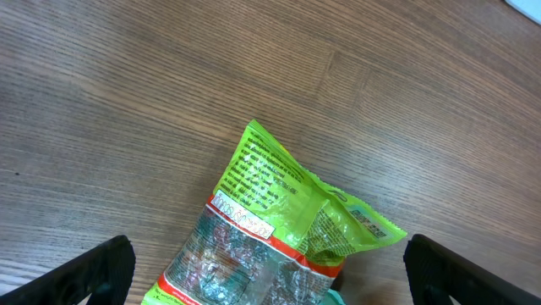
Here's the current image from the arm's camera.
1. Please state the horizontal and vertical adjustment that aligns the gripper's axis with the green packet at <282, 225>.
0.9 cm right and 5.7 cm down
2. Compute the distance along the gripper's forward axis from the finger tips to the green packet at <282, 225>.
7.8 cm
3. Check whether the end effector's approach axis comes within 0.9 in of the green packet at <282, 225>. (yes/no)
No
